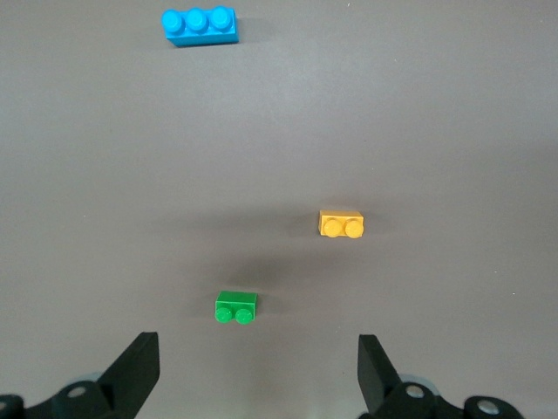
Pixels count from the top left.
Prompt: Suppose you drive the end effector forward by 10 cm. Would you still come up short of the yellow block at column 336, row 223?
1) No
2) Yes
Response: 2)

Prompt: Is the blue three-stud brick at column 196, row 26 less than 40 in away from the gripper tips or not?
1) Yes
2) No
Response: 1)

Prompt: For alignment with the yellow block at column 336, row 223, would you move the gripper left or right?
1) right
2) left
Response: 1)

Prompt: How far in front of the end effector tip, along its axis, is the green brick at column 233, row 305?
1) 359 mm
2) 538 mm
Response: 1)

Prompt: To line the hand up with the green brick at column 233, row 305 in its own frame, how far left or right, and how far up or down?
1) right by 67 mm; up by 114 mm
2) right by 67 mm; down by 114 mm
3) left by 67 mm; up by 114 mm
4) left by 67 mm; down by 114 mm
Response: 4)

